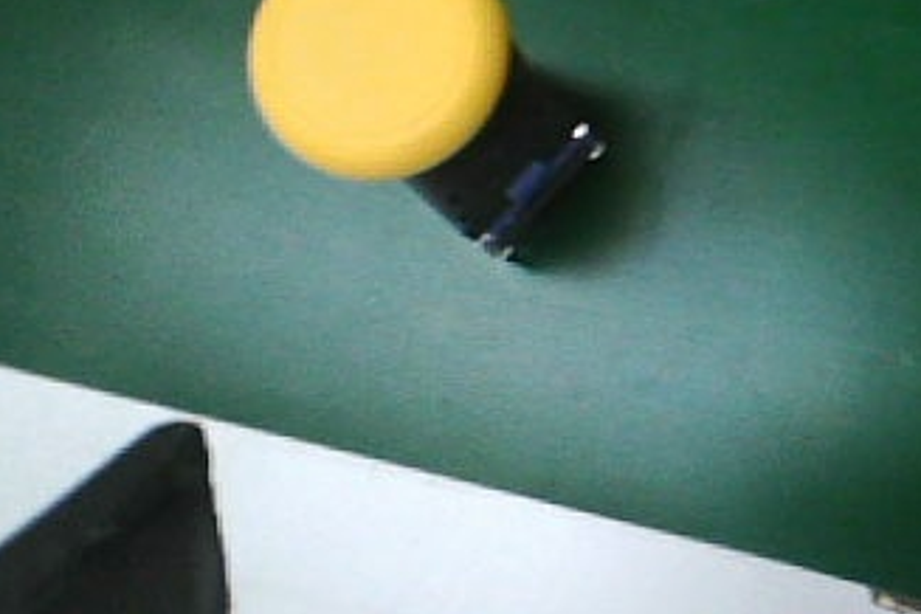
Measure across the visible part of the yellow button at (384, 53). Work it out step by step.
Real size ~ 3.5 cm
Edges: (249, 53), (508, 53)
Size in the image = 508 - 249 = 259 px
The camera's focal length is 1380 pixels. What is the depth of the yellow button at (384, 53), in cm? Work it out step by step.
Depth = focal length * real size / size in the image = 1380 * 3.5 / 259 = 18.6 cm
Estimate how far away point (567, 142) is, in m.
0.239
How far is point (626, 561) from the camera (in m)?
0.314
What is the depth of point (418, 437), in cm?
25.8
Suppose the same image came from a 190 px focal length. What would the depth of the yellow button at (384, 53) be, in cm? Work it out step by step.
Depth = focal length * real size / size in the image = 190 * 3.5 / 259 = 2.6 cm
